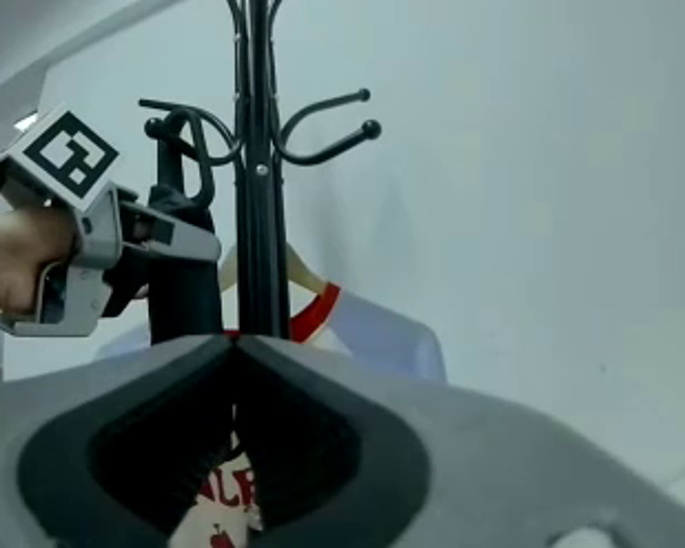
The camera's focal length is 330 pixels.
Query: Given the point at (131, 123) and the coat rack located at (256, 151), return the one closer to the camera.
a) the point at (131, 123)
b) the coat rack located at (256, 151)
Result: b
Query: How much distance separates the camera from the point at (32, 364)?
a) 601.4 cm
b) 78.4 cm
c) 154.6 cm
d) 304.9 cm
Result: b
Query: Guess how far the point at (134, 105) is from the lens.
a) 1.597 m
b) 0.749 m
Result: b
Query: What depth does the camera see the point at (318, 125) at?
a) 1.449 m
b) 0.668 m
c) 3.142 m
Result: b
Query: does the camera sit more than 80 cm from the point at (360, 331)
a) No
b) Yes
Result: a
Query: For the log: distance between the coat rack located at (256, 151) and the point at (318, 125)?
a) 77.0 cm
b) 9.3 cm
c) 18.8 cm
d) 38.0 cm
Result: d
